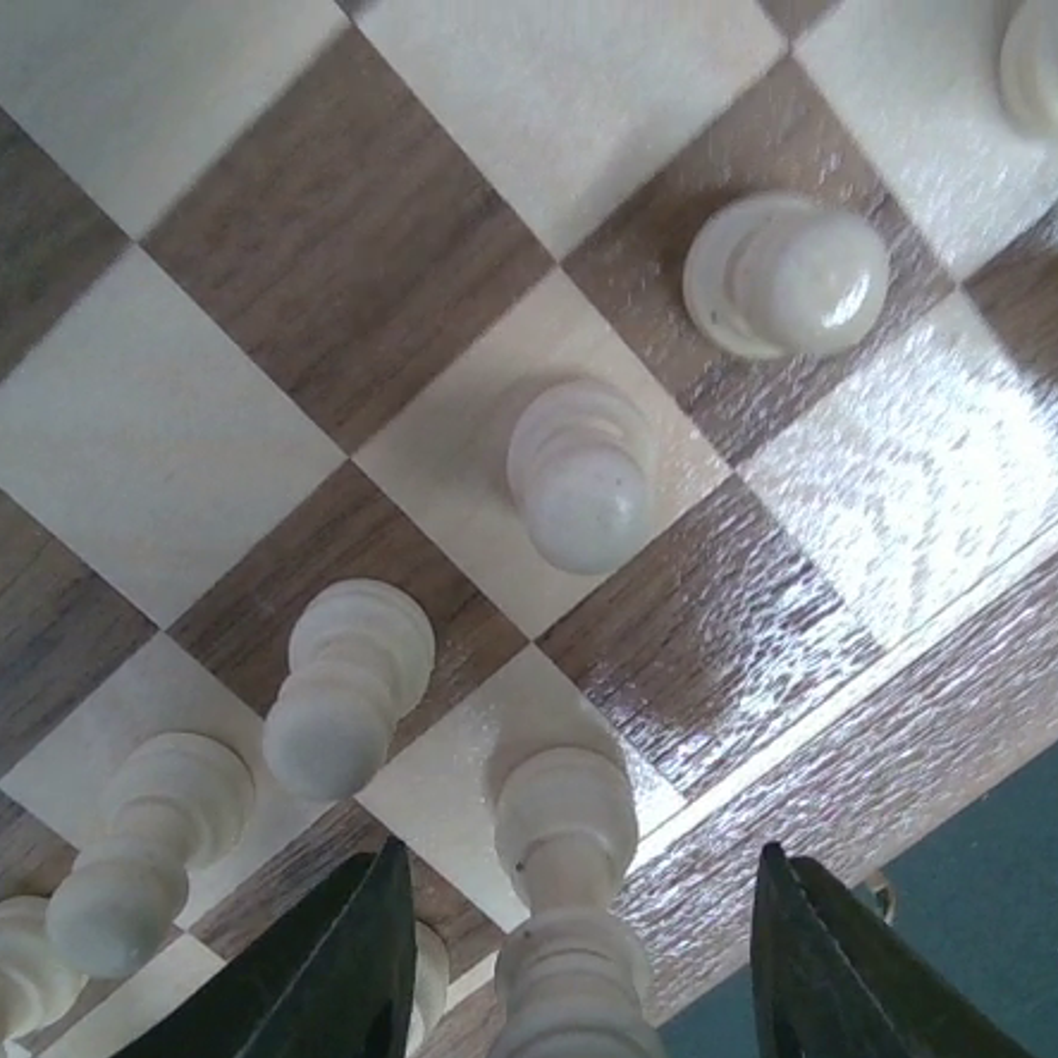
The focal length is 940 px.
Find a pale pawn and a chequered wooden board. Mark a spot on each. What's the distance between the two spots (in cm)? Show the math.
Pale pawn: pixel (177, 806), depth ≈ 10.4 cm
Chequered wooden board: pixel (199, 287), depth ≈ 9.6 cm
Gap in the image plane ≈ 5.5 cm
Depth gap = 10.4 - 9.6 = 0.8 cm
Distance = √(gap in the image plane² + depth gap²) = √(5.5² + 0.8²) = 5.6 cm
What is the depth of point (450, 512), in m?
0.105
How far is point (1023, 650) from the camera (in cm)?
11.4
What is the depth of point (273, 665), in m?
0.110
